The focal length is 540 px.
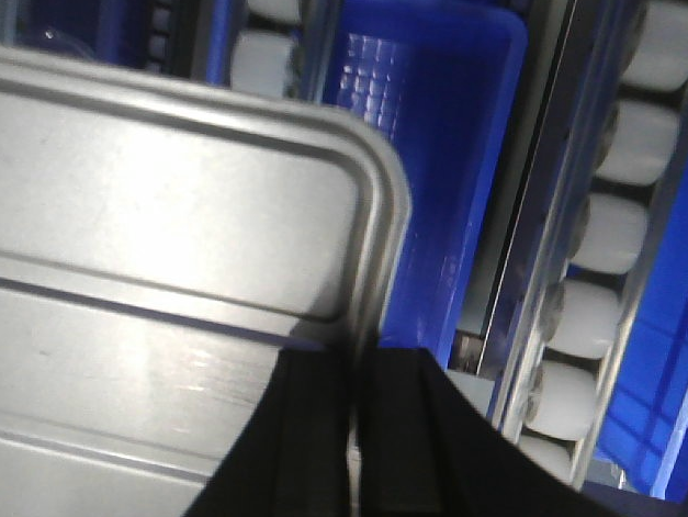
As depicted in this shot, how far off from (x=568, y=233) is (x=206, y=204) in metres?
0.159

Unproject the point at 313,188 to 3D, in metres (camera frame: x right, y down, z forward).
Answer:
(-0.006, -0.015, 0.114)

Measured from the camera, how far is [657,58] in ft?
0.671

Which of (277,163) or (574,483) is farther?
(574,483)

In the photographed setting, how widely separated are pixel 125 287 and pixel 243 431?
2.32 inches

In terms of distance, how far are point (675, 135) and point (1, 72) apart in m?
0.219

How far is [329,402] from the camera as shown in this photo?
9.3 cm

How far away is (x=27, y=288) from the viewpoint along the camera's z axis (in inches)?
5.15

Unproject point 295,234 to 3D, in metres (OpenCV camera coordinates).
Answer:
(-0.010, -0.005, 0.118)

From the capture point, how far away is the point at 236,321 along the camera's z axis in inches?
4.97

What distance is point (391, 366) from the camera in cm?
10.4

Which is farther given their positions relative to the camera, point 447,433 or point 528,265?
point 528,265

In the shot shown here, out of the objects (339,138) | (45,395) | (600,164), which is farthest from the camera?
(600,164)

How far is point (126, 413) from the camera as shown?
0.139 metres

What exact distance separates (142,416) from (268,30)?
15.6 cm

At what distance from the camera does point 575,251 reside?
8.46 inches

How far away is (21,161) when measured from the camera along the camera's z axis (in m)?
0.120

